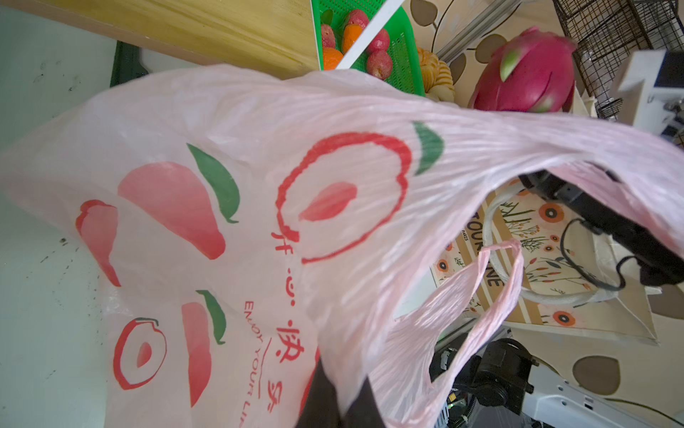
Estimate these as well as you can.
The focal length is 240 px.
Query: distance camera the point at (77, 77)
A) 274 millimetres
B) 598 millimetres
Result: A
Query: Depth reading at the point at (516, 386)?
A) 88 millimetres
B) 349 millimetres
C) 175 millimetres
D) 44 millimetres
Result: B
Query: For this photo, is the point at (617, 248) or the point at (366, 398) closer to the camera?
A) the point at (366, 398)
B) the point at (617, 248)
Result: A
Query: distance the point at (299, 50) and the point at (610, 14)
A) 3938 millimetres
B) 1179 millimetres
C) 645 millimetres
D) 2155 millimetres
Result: C
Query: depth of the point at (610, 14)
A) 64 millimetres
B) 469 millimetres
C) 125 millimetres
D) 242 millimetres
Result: B
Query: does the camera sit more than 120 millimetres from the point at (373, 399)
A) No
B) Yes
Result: A
